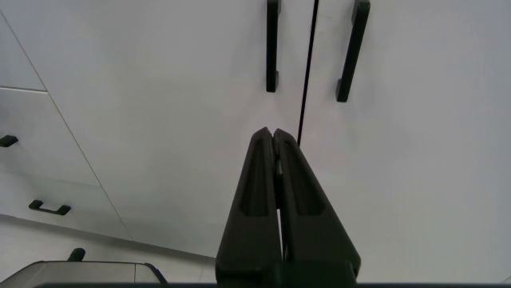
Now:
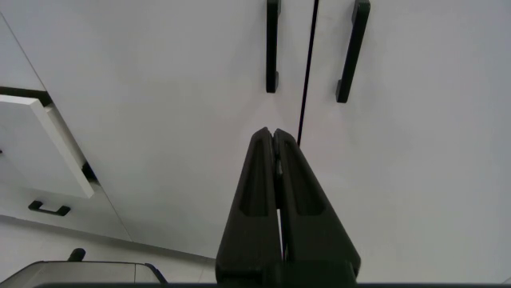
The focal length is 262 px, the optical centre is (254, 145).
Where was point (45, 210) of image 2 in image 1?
[46, 210]
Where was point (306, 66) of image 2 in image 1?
[306, 65]
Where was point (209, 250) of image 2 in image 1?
[210, 249]
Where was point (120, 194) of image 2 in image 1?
[120, 193]
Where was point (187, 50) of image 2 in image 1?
[187, 50]
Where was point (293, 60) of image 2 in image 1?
[293, 59]
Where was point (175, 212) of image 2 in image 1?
[175, 211]
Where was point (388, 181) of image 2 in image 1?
[388, 180]
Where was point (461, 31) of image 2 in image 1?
[460, 31]
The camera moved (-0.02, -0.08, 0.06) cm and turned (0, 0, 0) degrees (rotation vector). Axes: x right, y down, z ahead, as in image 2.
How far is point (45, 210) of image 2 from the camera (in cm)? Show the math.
In image 1: (46, 210)
Lens distortion: small
Without the rotation = (46, 210) rotated by (0, 0, 0) degrees = (46, 210)
Shift in x = 46 − 45 = 1 px, too small to triangulate
Depth ≈ 63.3 cm
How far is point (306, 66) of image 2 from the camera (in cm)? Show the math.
In image 1: (306, 65)
Lens distortion: small
Without the rotation = (306, 65) rotated by (0, 0, 0) degrees = (306, 65)
Shift in y = 65 − 66 = -1 px, too small to triangulate
Depth ≈ 28.8 cm
